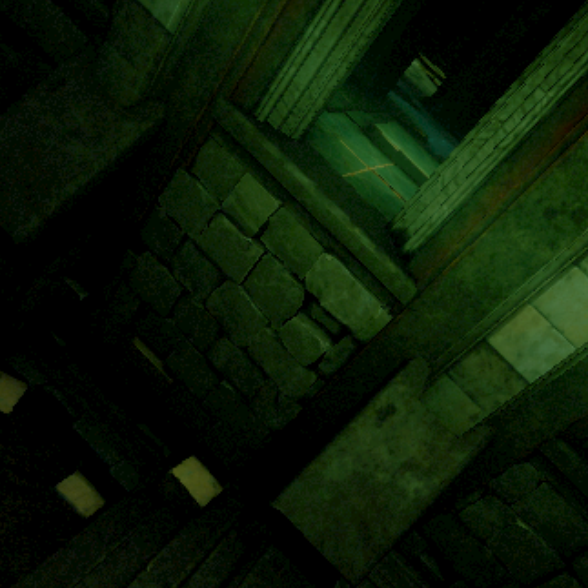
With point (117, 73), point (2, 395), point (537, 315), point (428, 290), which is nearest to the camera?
point (537, 315)

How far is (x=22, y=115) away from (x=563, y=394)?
5053 mm

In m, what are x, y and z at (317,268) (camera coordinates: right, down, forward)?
(0.20, -0.20, 5.21)

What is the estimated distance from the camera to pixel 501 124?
484cm

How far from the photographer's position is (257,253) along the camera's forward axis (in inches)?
211

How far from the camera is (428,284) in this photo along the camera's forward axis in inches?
190

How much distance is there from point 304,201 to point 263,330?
1.26 metres

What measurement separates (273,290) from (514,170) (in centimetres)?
223

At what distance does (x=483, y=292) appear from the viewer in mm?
4613

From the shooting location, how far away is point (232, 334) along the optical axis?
5.72m

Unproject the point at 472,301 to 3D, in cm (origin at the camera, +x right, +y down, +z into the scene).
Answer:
(141, 8, 466)

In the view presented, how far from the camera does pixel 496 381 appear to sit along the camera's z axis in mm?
4537

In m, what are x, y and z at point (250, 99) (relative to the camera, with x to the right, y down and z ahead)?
(-0.38, -1.62, 5.24)

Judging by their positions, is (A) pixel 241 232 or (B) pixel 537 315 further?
(A) pixel 241 232

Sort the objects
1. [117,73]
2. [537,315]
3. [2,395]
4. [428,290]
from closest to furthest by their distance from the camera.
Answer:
[537,315]
[428,290]
[117,73]
[2,395]

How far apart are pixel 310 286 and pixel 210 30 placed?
222 centimetres

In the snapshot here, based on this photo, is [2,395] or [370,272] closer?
[370,272]

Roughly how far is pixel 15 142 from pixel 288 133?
2.37 m

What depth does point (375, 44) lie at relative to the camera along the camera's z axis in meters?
8.70

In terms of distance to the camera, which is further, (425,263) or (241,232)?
(241,232)

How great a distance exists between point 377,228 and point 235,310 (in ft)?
5.01

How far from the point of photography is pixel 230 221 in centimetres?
542

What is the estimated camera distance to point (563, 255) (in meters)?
4.31
